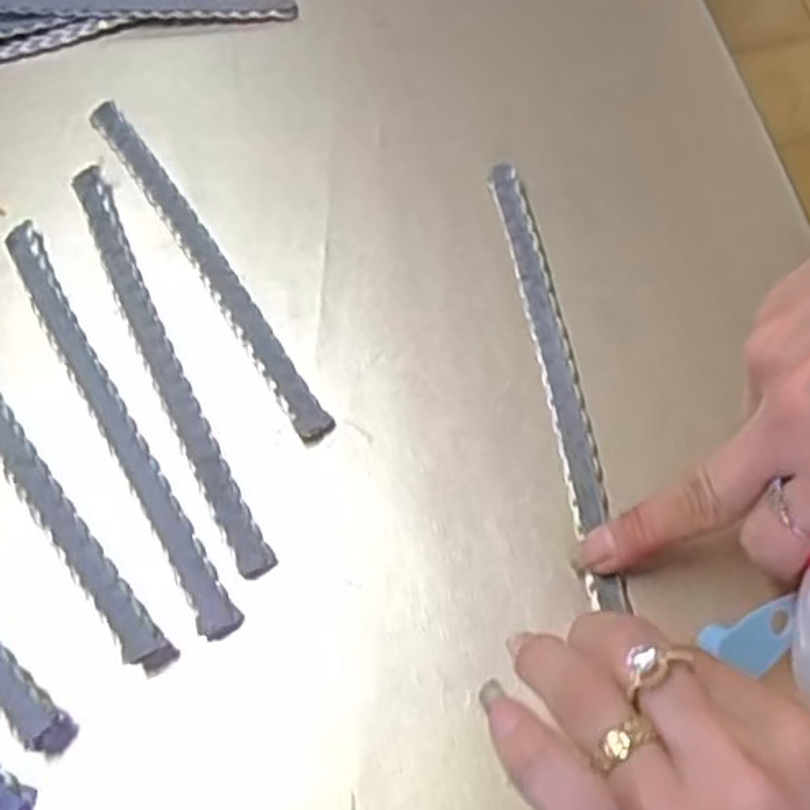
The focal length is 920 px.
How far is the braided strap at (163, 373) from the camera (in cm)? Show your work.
Edges: (79, 172), (262, 576)
Real size ≈ 16.6 cm
Size in the image = √((262 − 79)² + (576 − 172)²) = 444 px
Distance from the camera = focal length × real size ÷ size in the image = 920 × 16.6 ÷ 444 = 34.4 cm
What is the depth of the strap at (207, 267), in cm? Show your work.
Edges: (101, 105), (323, 438)
Real size ≈ 16.0 cm
Size in the image = √((323 − 101)² + (438 − 105)²) = 400 px
Distance from the camera = focal length × real size ÷ size in the image = 920 × 16.0 ÷ 400 = 36.8 cm
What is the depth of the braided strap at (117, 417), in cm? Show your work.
Edges: (16, 226), (226, 637)
Real size ≈ 16.7 cm
Size in the image = √((226 − 16)² + (637 − 226)²) = 462 px
Distance from the camera = focal length × real size ÷ size in the image = 920 × 16.7 ÷ 462 = 33.3 cm
